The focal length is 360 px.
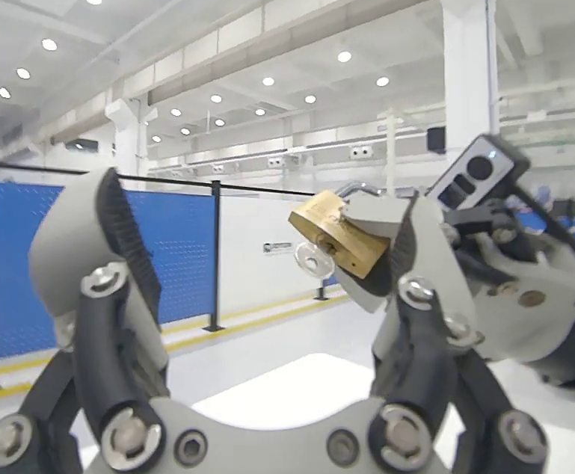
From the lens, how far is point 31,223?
6.036 feet

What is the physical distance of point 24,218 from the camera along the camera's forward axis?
1.818 meters

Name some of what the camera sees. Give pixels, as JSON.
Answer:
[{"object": "brass padlock", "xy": [342, 241]}]

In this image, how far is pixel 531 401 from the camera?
6.175 ft

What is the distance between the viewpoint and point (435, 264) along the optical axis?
4.26 inches
